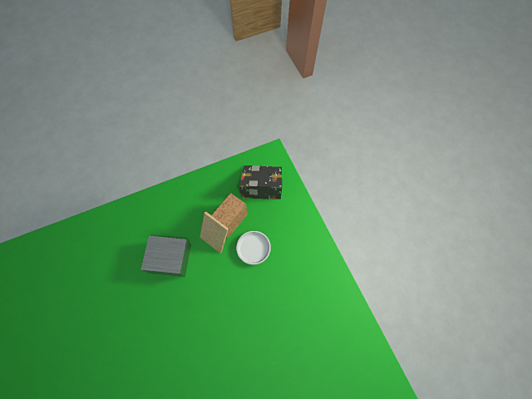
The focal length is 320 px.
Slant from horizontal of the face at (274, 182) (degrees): 38
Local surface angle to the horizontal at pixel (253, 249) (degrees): 0
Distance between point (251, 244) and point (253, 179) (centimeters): 15.2
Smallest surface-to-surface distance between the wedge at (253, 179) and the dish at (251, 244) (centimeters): 8.6
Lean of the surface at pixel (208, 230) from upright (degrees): 24
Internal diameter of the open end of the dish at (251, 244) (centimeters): 7.2
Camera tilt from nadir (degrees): 22
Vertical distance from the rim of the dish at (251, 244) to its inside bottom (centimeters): 1.1
